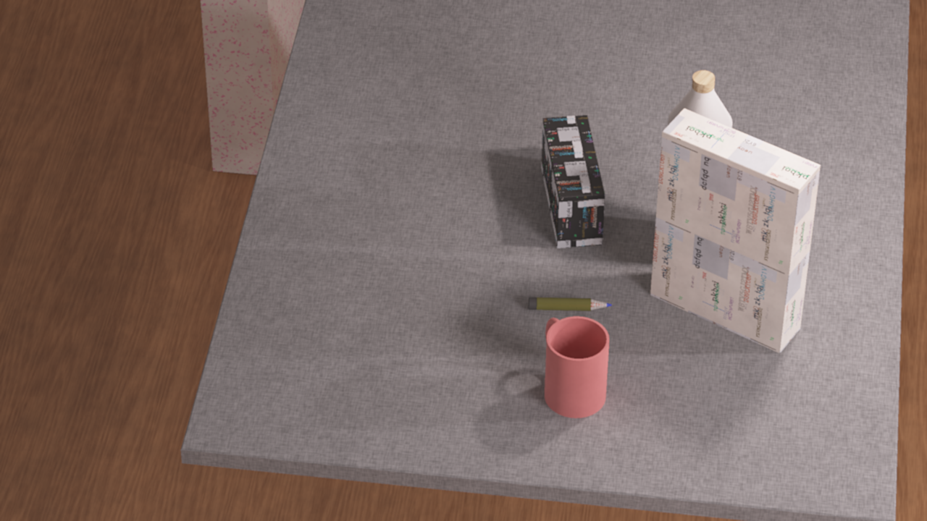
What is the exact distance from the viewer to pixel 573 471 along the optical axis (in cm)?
374.0

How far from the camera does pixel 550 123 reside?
13.453 ft

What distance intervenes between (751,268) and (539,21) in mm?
758

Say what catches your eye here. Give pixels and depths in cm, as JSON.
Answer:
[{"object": "mug", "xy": [576, 366], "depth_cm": 374.3}]

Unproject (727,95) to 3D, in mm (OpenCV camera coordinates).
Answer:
(400, -251, 4302)

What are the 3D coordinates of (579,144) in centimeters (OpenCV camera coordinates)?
(16.6, -16.6, 406.7)

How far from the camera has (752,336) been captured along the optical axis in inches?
154.04

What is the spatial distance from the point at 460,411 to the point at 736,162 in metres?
0.500

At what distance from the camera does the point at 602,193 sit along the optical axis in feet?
13.094

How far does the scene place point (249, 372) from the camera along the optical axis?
386.9 centimetres

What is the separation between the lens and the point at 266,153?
13.771ft

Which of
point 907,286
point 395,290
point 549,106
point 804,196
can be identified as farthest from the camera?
point 907,286

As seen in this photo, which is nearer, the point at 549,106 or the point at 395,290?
the point at 395,290

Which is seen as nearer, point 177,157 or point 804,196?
point 804,196

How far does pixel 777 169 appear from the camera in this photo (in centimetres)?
372.0

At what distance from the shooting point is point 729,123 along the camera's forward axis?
3888 mm

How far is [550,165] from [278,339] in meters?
0.476

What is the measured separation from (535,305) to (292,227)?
38.7 centimetres
